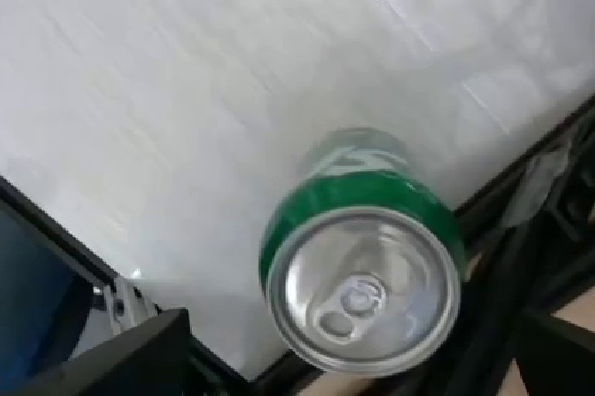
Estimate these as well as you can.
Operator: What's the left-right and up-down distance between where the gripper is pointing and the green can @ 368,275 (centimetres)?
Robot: right by 0.5 and up by 0.5
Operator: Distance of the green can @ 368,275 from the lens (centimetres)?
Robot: 12.8
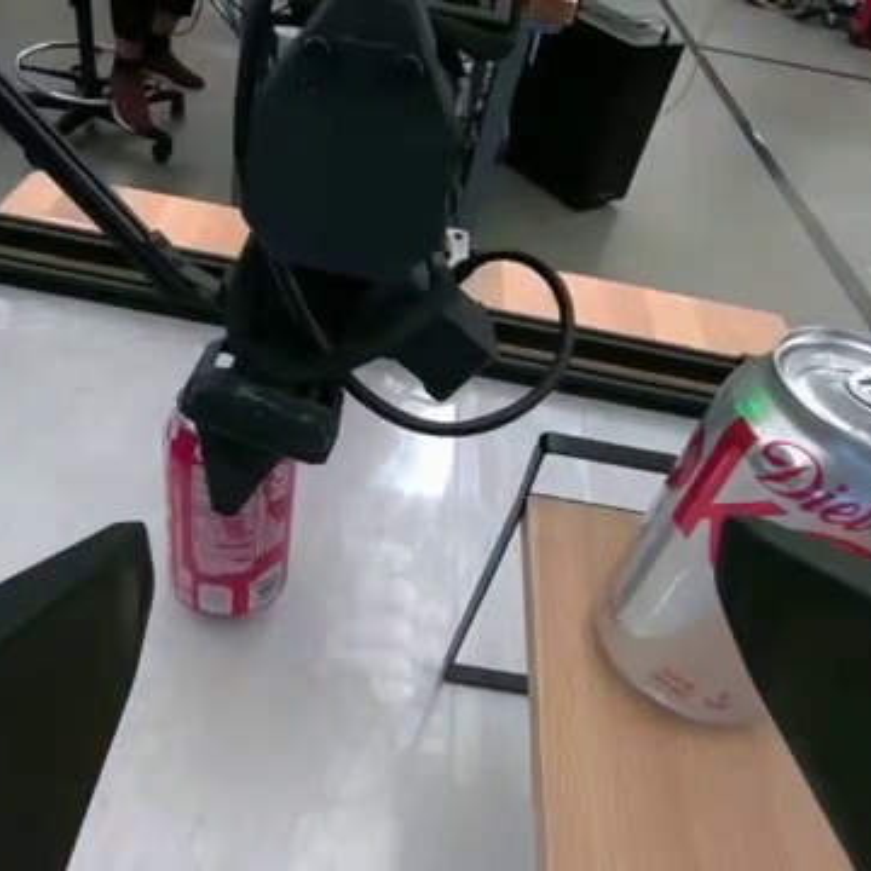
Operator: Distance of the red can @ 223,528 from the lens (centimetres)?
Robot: 36.3
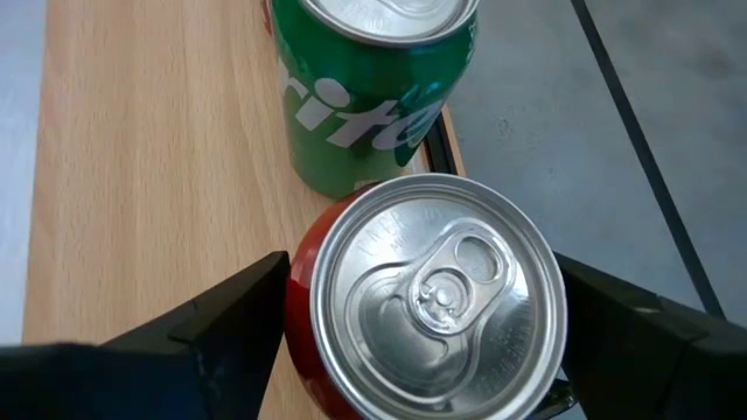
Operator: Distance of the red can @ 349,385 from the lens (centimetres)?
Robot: 7.1
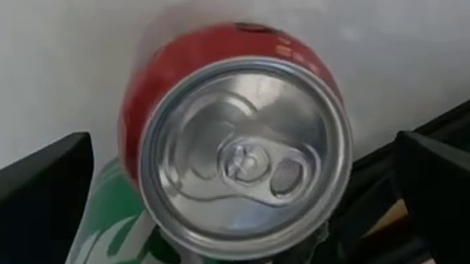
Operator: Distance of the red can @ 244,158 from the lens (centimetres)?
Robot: 10.1
